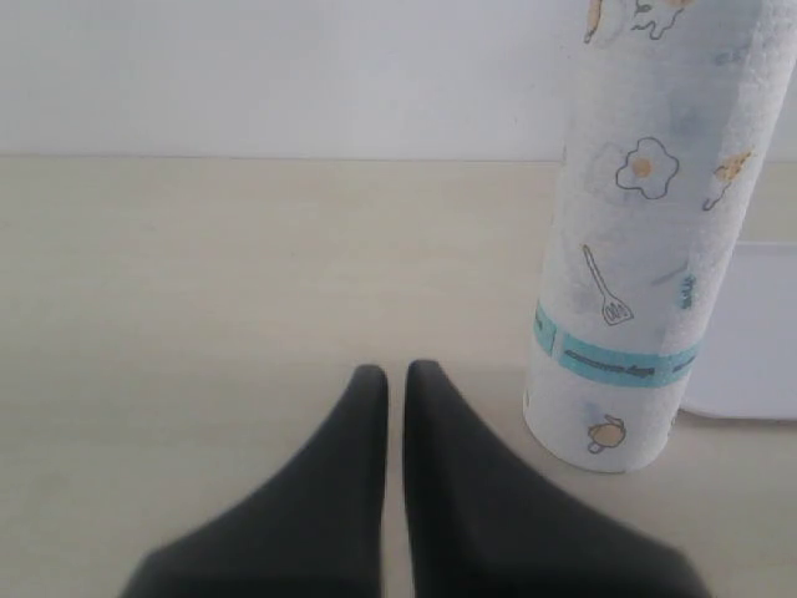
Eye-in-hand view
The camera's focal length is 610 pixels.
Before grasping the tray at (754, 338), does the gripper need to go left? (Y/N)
N
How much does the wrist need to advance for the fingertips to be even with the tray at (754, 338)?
About 10.9 in.
